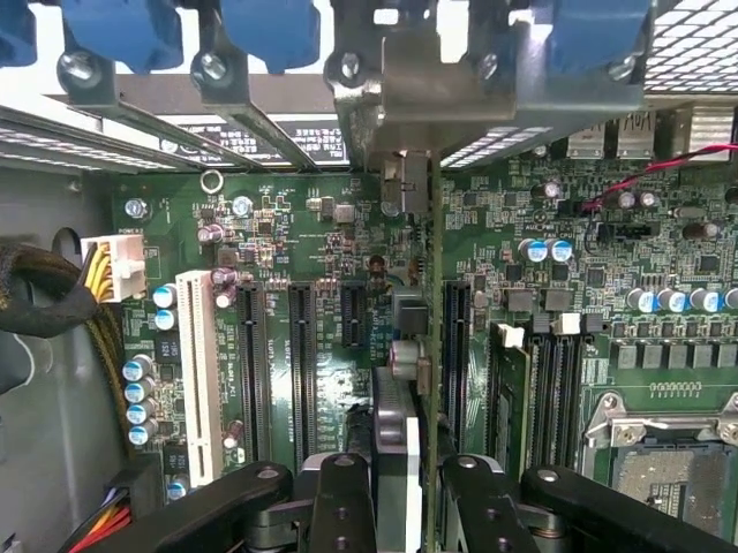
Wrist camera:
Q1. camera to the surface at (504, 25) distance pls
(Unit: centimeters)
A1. 6.5 cm.

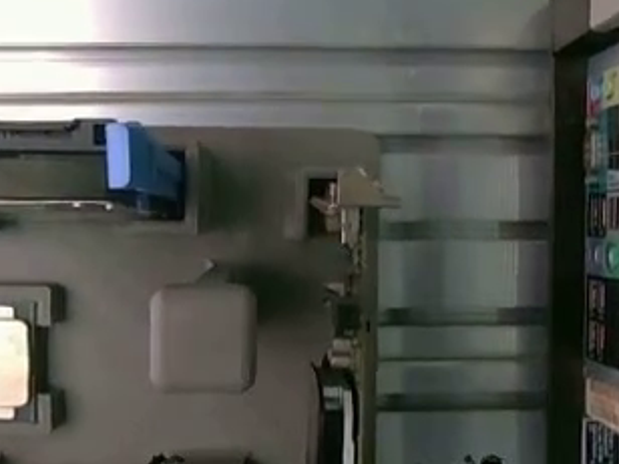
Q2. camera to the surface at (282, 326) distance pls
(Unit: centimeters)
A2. 35.7 cm.

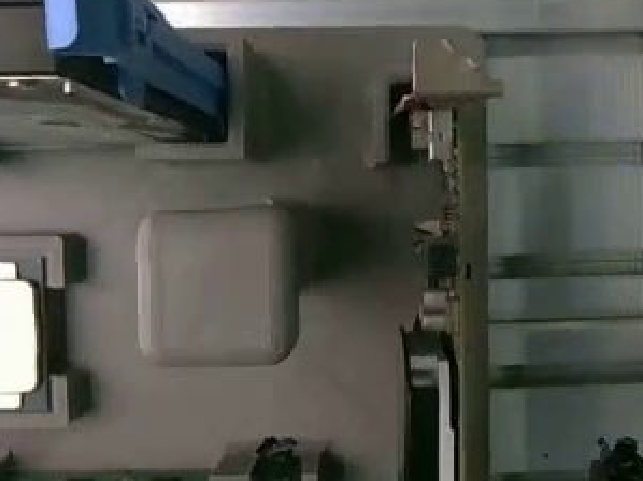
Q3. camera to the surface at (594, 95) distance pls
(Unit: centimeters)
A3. 29.3 cm.

